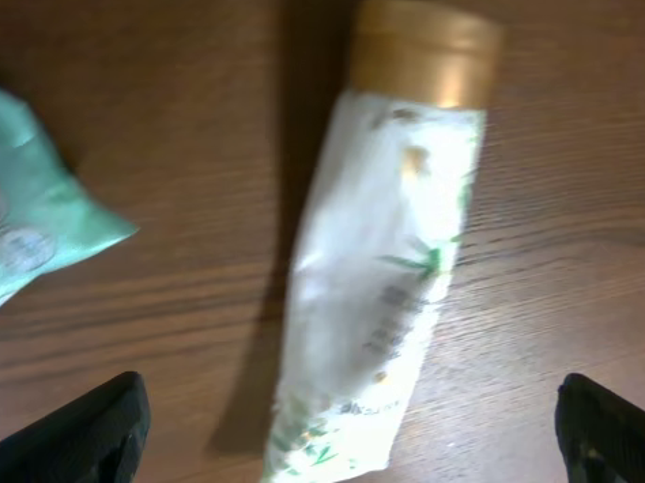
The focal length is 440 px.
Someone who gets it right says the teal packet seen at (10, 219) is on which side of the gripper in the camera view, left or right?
left
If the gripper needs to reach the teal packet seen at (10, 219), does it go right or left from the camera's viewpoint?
left
